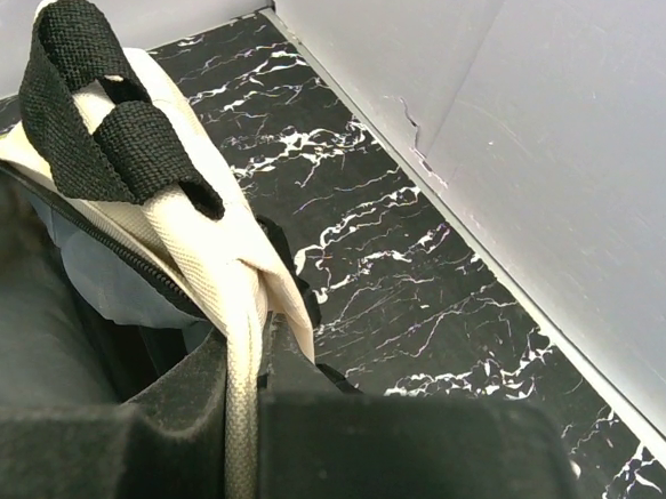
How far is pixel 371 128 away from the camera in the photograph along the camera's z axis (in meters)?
0.64

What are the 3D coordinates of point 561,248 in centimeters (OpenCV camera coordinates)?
(21.7, -0.1, 49.8)

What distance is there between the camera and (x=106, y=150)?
0.355 feet

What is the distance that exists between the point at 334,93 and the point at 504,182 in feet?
0.86

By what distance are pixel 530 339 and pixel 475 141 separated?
20.9 centimetres

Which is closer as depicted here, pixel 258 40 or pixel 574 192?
pixel 574 192

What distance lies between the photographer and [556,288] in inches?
20.39

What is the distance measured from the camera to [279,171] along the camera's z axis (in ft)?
1.92

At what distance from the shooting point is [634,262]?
0.44 meters

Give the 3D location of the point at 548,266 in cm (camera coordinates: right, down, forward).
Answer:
(21.4, 1.8, 51.7)

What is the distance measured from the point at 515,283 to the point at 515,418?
540 mm

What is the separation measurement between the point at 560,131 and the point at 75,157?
43.1 centimetres

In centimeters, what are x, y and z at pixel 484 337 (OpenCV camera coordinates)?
(14.9, 8.8, 50.7)

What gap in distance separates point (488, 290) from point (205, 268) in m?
0.47

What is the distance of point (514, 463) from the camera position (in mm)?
32

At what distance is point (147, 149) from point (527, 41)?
420 mm

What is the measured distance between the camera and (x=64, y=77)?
0.370 feet

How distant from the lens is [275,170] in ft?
1.92

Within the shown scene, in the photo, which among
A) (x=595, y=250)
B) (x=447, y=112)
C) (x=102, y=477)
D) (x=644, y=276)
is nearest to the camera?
(x=102, y=477)

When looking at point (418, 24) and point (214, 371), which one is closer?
point (214, 371)

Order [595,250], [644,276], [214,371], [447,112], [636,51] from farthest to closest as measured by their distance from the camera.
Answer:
1. [447,112]
2. [595,250]
3. [644,276]
4. [636,51]
5. [214,371]

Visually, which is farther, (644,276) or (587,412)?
(587,412)

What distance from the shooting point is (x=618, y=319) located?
476 mm
